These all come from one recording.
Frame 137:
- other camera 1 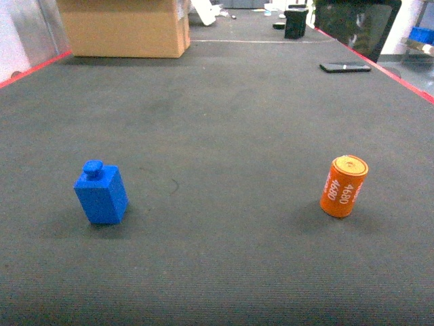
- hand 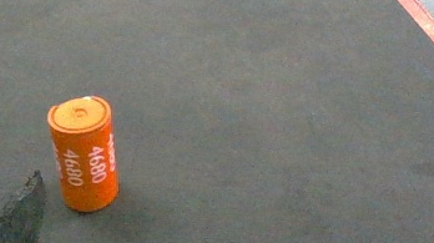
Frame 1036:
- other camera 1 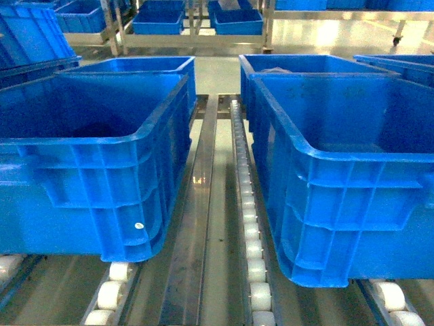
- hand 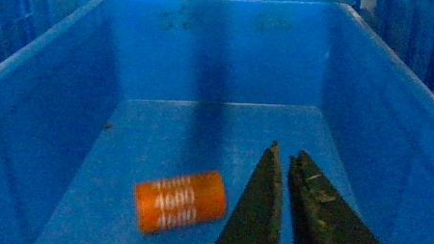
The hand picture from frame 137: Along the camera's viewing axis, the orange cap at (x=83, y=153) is 0.350m out.
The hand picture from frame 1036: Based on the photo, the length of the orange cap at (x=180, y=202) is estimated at 0.079m.
